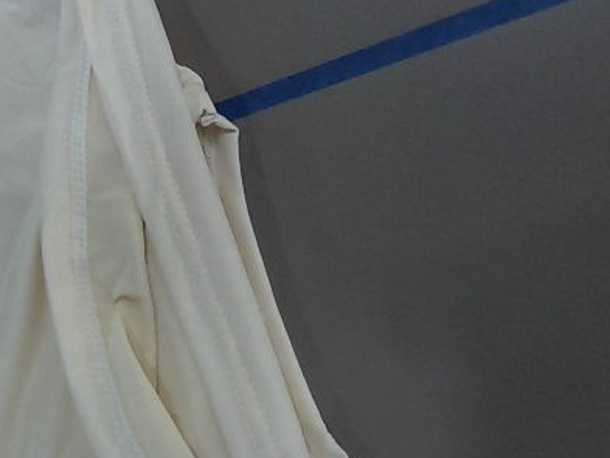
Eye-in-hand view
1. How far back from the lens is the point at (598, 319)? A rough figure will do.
Approximately 258 mm.
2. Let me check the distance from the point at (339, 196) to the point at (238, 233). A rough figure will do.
Approximately 43 mm.
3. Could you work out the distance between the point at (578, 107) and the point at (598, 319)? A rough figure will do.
Approximately 74 mm.
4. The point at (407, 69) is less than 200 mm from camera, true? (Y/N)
N.
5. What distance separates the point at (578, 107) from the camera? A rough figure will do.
Approximately 263 mm.
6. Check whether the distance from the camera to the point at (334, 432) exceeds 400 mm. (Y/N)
N.
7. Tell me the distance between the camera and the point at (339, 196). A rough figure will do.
Approximately 286 mm.
